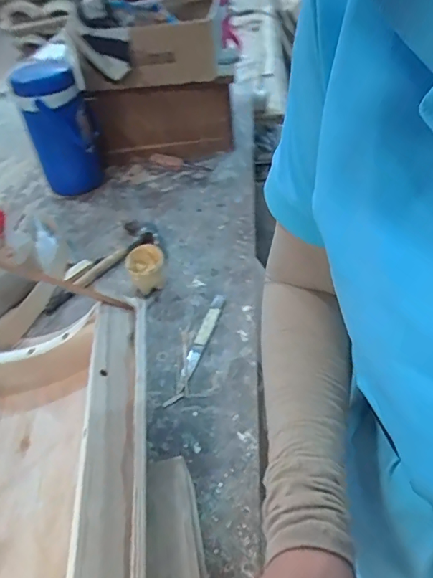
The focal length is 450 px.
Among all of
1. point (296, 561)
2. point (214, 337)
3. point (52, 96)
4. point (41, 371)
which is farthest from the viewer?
point (52, 96)

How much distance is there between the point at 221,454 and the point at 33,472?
7.86 inches

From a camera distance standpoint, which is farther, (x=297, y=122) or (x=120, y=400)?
(x=120, y=400)

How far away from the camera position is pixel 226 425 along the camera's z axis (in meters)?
0.52

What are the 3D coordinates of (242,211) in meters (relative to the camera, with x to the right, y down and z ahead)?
(0.049, -0.147, 0.859)

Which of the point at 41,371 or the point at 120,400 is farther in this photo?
the point at 41,371

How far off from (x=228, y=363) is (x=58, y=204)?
0.55 meters

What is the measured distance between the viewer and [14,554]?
41.9cm

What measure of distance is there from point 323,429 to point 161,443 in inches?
10.66

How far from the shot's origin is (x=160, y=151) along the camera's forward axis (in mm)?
1028

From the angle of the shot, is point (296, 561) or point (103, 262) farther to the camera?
point (103, 262)

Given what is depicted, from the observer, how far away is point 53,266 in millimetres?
717

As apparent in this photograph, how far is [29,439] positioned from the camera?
51.3 centimetres

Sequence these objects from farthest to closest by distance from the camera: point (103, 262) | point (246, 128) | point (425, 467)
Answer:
point (246, 128)
point (103, 262)
point (425, 467)

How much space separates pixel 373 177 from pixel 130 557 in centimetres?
30.1

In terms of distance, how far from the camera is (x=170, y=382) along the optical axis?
572 millimetres

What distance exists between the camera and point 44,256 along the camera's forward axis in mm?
717

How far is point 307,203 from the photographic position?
0.29 meters

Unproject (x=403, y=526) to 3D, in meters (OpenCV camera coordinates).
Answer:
(0.118, 0.149, 0.286)

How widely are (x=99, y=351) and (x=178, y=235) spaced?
39.0 cm

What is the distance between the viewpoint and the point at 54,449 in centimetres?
49.3

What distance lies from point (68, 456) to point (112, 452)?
130 millimetres

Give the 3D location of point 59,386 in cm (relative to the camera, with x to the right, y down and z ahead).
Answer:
(-19.4, 12.1, 56.1)
